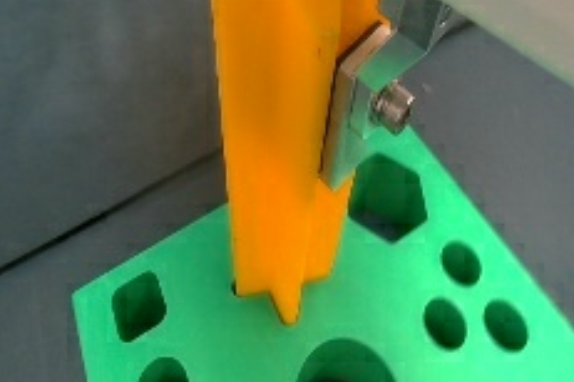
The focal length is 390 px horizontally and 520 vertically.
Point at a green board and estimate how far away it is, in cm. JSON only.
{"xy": [470, 375], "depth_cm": 18.9}
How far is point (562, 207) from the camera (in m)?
0.292
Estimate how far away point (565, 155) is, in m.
0.316
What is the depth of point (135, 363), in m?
0.197
